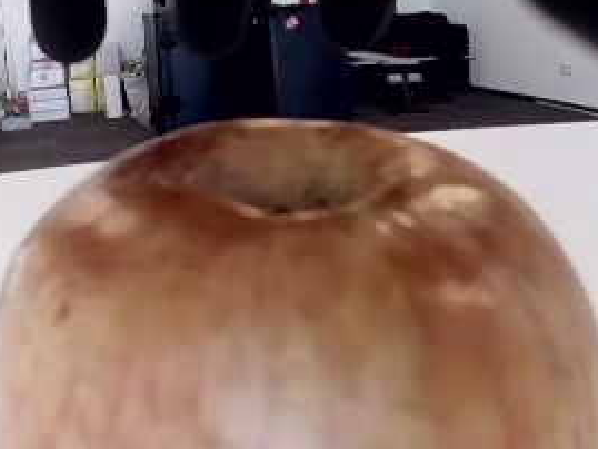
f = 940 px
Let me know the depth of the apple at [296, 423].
Close to 8 cm.
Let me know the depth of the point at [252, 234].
Close to 9 cm.
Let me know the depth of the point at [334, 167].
Close to 12 cm.
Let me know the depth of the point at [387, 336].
Close to 9 cm.
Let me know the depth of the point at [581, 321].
Close to 10 cm.
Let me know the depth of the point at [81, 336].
Close to 9 cm.
